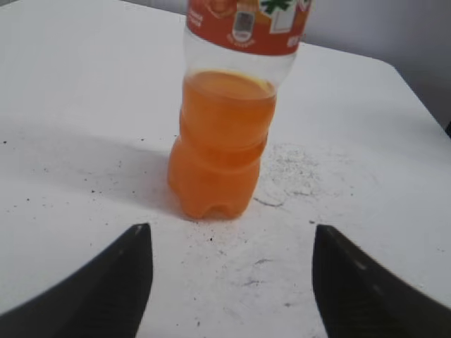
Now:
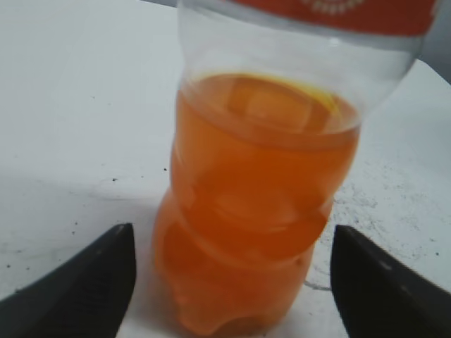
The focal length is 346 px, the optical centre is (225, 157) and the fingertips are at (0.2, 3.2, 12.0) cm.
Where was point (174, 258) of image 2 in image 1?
[179, 171]
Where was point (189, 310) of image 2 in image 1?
[188, 201]
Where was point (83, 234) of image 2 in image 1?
[125, 167]
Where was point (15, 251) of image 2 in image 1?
[88, 173]
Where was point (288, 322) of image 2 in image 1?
[245, 218]
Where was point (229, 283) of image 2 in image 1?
[208, 181]
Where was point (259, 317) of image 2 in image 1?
[228, 208]
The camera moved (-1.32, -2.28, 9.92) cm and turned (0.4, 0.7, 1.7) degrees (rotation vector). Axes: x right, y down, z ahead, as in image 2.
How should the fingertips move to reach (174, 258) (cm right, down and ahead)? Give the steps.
Match in image 1: (179, 171)
Lens distortion: small
Corrected for the turn = (179, 171) rotated by (-0.4, -0.7, -1.7) degrees = (175, 175)
Shift in y = 175 - 258 = -83 px
Pixels from centre = 175 - 157 = 18 px
Depth = (focal length * move down - pixels from centre * move ahead) / shift = (346 * (-2.28) - 18 * 9.92) / (-83) = (-788.88 - 178.56) / (-83) = -967.44 / (-83) = 11.7 cm
Right of the camera = (x - centre x) * depth / focal length = (174 - 225) * 11.7 / 346 = -1.7 cm
Down from the camera = (y - centre y) * depth / focal length = (258 - 157) * 11.7 / 346 = 3.4 cm
From the fingertips = (right, down, depth) - fingertips = (-1.7, 3.4, 11.7) - (0.2, 3.2, 12.0) = (-1.9, 0.2, -0.3) cm
Between the fingers? yes
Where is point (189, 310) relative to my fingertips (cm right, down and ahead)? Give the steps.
Match in image 1: (188, 201)
Lens distortion: small
Corrected for the turn = (188, 201) rotated by (-0.4, -0.7, -1.7) degrees = (185, 205)
Shift in y = 205 - 310 = -105 px
Pixels from centre = 205 - 157 = 48 px
Depth = (focal length * move down - pixels from centre * move ahead) / shift = (346 * (-2.28) - 48 * 9.92) / (-105) = (-788.88 - 476.16) / (-105) = -1265.04 / (-105) = 12.0 cm
Right of the camera = (x - centre x) * depth / focal length = (189 - 225) * 12.0 / 346 = -1.2 cm
Down from the camera = (y - centre y) * depth / focal length = (310 - 157) * 12.0 / 346 = 5.3 cm
From the fingertips = (right, down, depth) - fingertips = (-1.2, 5.3, 12.0) - (0.2, 3.2, 12.0) = (-1.4, 2.1, 0.0) cm
Between the fingers? no
